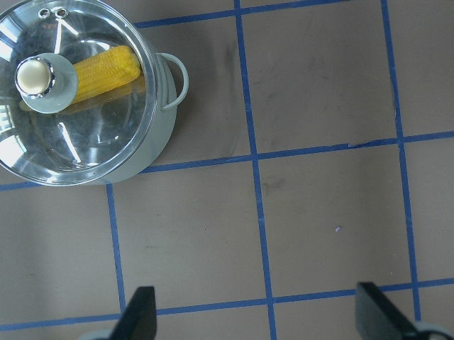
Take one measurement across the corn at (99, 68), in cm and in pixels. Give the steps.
Physical size: about 5.0 cm
Edge pixels: (94, 55), (109, 90)
Size in pixels = sqrt((109 - 94)^2 + (90 - 55)^2) = 38 px
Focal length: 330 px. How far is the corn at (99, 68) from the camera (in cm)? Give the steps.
Depth = focal length * physical size / size in pixels = 330 * 5.0 / 38 = 43.4 cm
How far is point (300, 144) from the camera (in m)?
0.529
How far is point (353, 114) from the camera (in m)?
0.525
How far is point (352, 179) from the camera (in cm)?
52.8
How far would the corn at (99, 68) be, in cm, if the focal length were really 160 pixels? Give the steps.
Depth = focal length * physical size / size in pixels = 160 * 5.0 / 38 = 21.1 cm
